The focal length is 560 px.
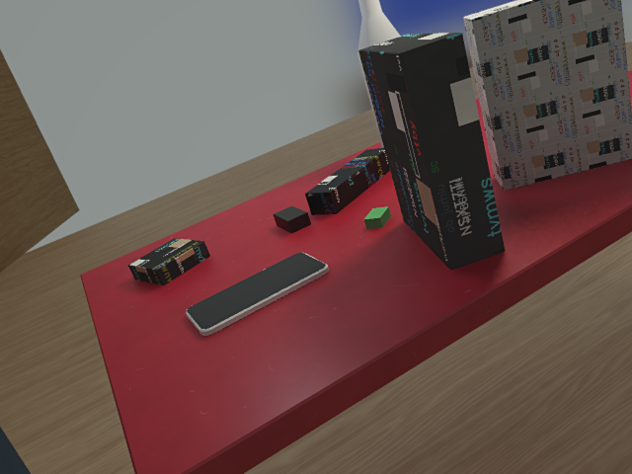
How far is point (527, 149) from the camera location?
2.208 ft

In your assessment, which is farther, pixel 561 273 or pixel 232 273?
pixel 232 273

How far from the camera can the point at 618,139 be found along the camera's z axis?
25.95 inches

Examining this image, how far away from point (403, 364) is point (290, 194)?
0.539 metres

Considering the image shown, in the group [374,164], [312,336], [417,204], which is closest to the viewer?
[312,336]

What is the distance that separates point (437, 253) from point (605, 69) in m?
0.291

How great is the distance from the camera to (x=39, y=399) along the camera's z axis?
2.259 metres

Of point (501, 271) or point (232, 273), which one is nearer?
point (501, 271)

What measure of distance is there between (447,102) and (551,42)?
21.6 cm

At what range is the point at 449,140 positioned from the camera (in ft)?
1.670

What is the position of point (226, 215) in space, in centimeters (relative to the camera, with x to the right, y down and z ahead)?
(-15.4, -3.7, 96.4)

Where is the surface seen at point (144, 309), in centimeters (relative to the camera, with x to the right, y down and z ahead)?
(-21.4, 9.1, 69.8)

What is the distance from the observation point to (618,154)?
2.185 feet

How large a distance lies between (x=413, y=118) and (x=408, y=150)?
0.201 ft

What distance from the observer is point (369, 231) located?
0.708m

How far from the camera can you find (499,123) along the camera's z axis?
664mm

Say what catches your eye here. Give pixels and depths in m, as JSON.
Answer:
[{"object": "block", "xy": [291, 219], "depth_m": 0.780}, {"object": "box", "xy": [434, 143], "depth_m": 0.508}, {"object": "phone", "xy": [255, 292], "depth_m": 0.625}]

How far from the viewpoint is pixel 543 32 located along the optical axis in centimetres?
62.0
